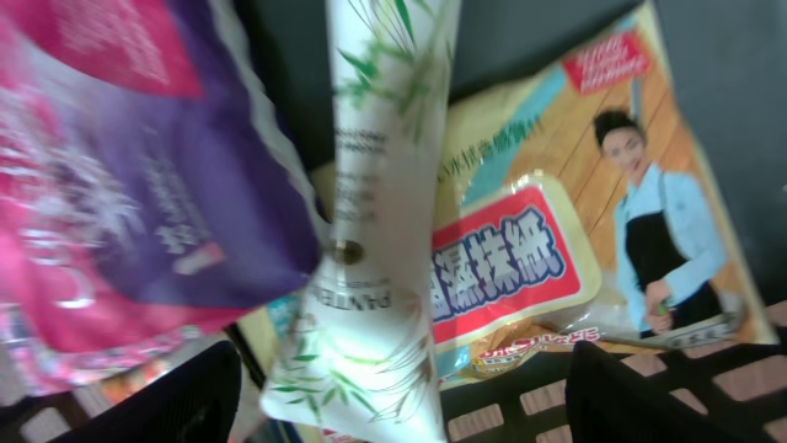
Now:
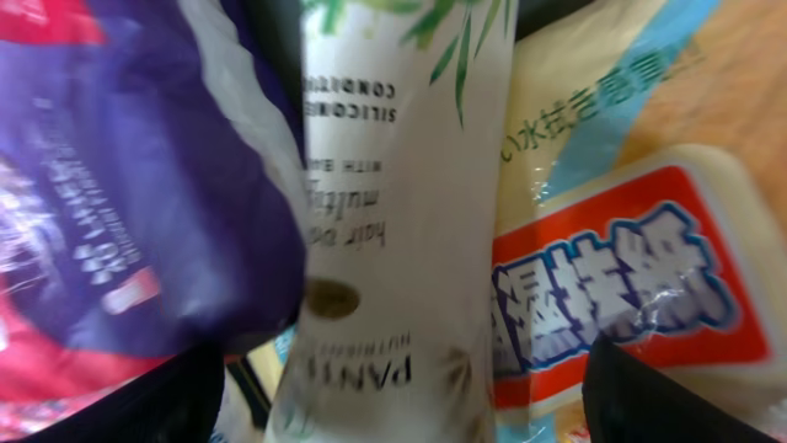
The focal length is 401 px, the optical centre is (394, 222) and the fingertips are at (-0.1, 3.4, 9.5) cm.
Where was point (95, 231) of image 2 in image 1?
[175, 217]
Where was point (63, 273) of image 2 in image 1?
[140, 248]
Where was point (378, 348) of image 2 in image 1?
[371, 284]
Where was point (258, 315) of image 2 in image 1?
[289, 274]
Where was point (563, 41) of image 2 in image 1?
[473, 110]
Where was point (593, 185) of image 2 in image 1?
[490, 196]
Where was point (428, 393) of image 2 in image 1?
[399, 314]
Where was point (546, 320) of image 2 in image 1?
[465, 280]
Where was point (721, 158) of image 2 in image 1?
[555, 181]
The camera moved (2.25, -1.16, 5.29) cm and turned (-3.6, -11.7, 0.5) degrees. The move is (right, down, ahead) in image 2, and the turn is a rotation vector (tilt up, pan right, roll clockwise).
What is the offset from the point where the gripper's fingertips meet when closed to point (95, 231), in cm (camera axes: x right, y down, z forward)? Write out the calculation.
In image 1: (175, 217)
Lens distortion: small
Corrected for the turn = (175, 217) rotated by (3.6, 11.7, -0.5) degrees = (271, 195)
Disparity in x = 271 - 95 = 176 px
Pixels from centre = 271 - 394 = -123 px
Depth = (focal length * move right - pixels from centre * move ahead) / disparity = (401 * 2.25 - (-123) * 5.29) / 176 = (902.25 - (-650.67)) / 176 = 1552.92 / 176 = 8.8 cm
Right of the camera = (x - centre x) * depth / focal length = (95 - 394) * 8.8 / 401 = -6.6 cm
Down from the camera = (y - centre y) * depth / focal length = (231 - 222) * 8.8 / 401 = 0.2 cm
Offset = (right, down, depth) - fingertips = (-6.6, 0.2, 8.8) - (-0.1, 3.4, 9.5) = (-6.5, -3.2, -0.7) cm
Would the fingertips close on that exact spot? no
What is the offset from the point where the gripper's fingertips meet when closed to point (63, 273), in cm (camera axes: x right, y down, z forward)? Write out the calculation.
In image 1: (140, 248)
Lens distortion: small
Corrected for the turn = (140, 248) rotated by (3.6, 11.7, -0.5) degrees = (243, 223)
Disparity in x = 243 - 63 = 180 px
Pixels from centre = 243 - 394 = -151 px
Depth = (focal length * move right - pixels from centre * move ahead) / disparity = (401 * 2.25 - (-151) * 5.29) / 180 = (902.25 - (-798.79)) / 180 = 1701.04 / 180 = 9.5 cm
Right of the camera = (x - centre x) * depth / focal length = (63 - 394) * 9.5 / 401 = -7.8 cm
Down from the camera = (y - centre y) * depth / focal length = (273 - 222) * 9.5 / 401 = 1.2 cm
Offset = (right, down, depth) - fingertips = (-7.8, 1.2, 9.5) - (-0.1, 3.4, 9.5) = (-7.7, -2.2, 0.0) cm
Would the fingertips close on that exact spot? no
